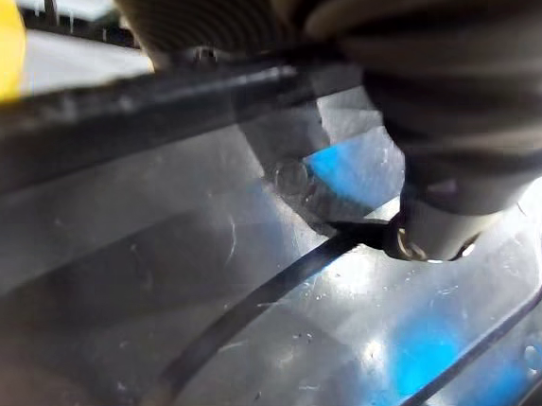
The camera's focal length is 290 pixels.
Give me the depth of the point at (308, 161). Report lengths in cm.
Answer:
roughly 13.2 cm
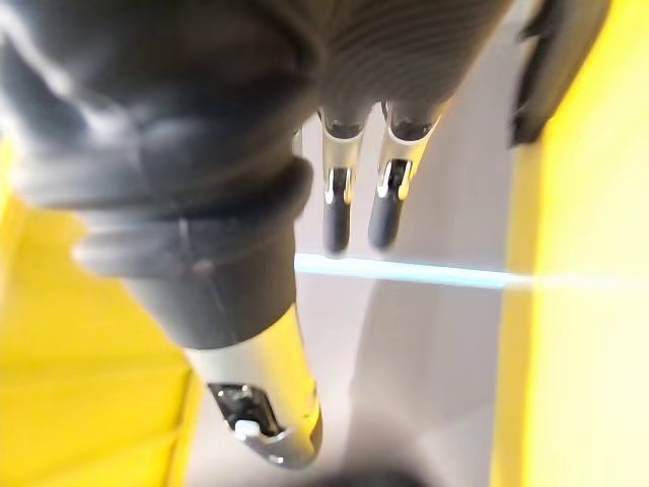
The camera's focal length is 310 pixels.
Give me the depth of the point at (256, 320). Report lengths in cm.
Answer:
roughly 6.8 cm
